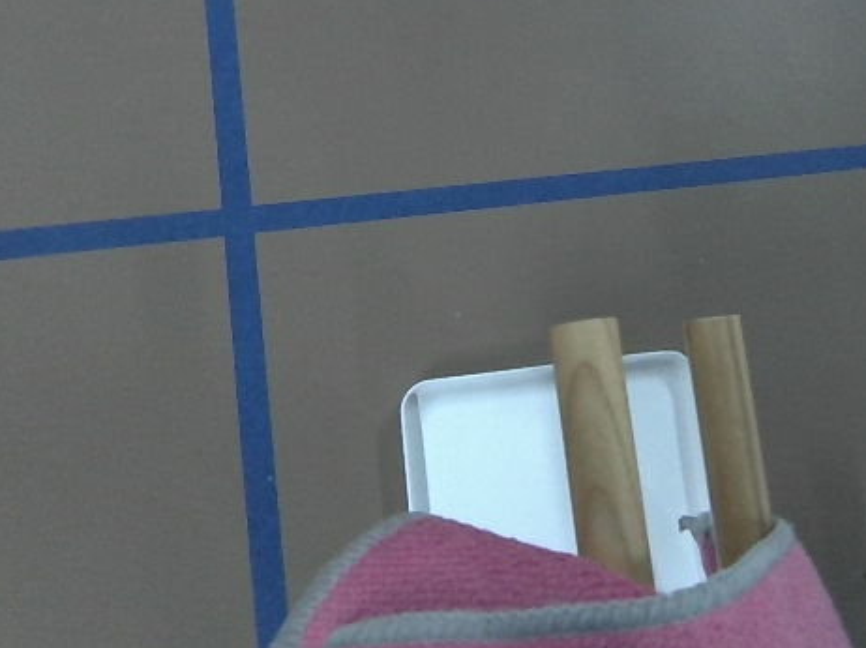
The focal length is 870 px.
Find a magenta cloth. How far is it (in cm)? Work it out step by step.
Location: (435, 600)
Opposite edges: (304, 599), (827, 599)
Size in the image = 827 - 304 = 523 px
True size ≈ 10.8 cm
Distance = focal length · true size / size in the image = 870 · 10.8 / 523 = 18.0 cm
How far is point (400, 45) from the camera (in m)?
0.333
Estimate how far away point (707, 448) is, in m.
0.216
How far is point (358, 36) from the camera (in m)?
0.330
